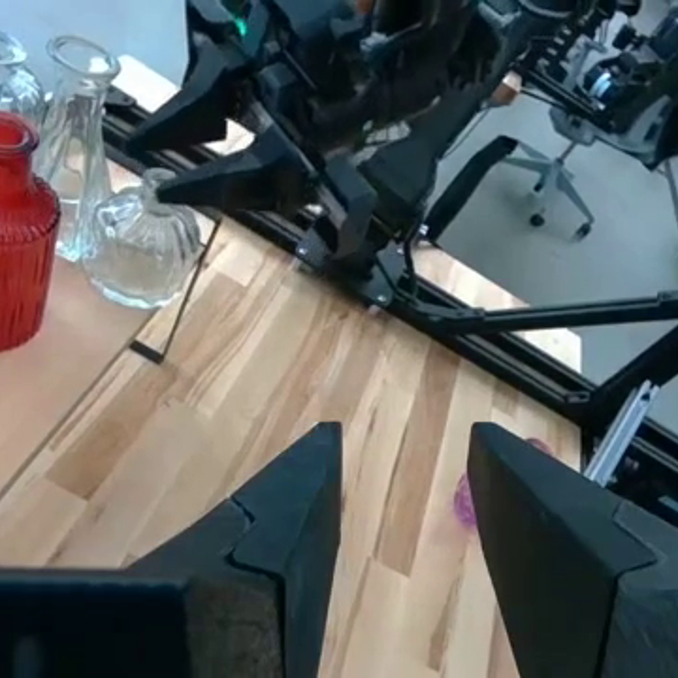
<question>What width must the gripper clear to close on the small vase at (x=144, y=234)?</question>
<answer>79 mm</answer>
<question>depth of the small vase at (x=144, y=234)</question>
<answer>398 mm</answer>
